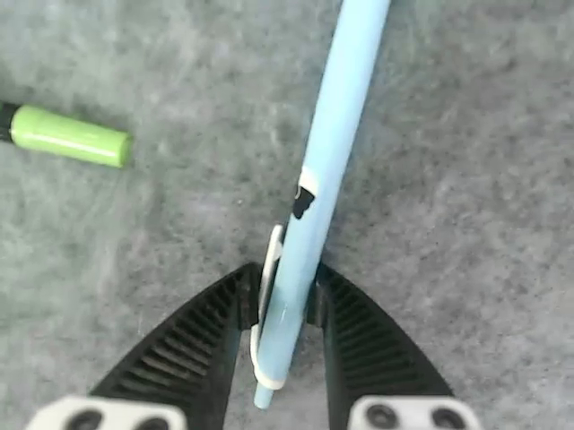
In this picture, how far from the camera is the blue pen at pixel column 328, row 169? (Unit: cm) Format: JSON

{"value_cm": 10.1}

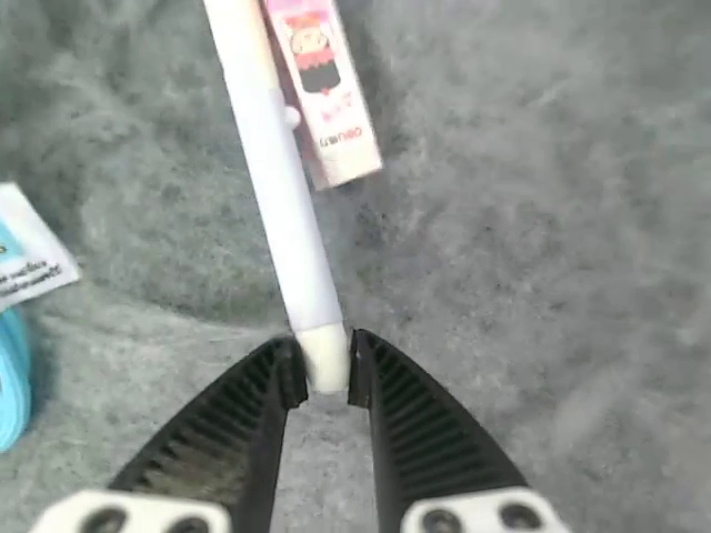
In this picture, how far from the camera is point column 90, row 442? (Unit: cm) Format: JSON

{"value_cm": 16.5}

